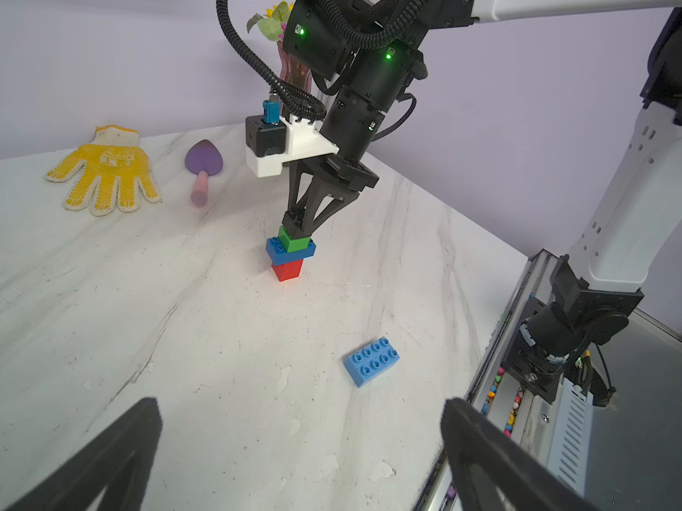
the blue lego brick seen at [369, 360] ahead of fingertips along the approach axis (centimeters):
19.5
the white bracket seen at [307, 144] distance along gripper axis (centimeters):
23.9
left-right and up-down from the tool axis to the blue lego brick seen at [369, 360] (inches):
3.1 right, 7.2 down
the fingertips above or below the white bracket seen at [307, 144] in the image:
below
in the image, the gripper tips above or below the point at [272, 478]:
above
